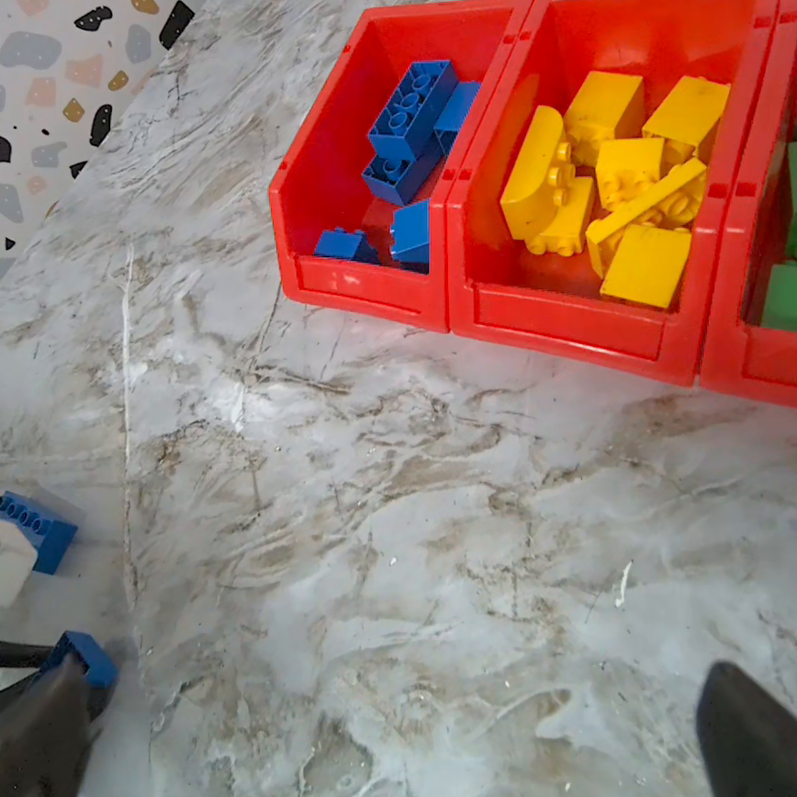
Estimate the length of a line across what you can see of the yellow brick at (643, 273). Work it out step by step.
Actual size ≈ 3.7 cm
Edges: (635, 302), (658, 228)
Size in pixels = √((658 − 635)² + (302 − 228)²) = 77 px
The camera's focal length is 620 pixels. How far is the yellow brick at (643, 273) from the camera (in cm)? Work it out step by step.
Depth = focal length × actual size ÷ size in pixels = 620 × 3.7 ÷ 77 = 29.8 cm
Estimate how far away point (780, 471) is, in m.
0.262
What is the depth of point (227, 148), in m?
0.546
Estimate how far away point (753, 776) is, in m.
0.080
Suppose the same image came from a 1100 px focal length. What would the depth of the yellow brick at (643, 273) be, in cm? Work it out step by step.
Depth = focal length × actual size ÷ size in pixels = 1100 × 3.7 ÷ 77 = 52.9 cm
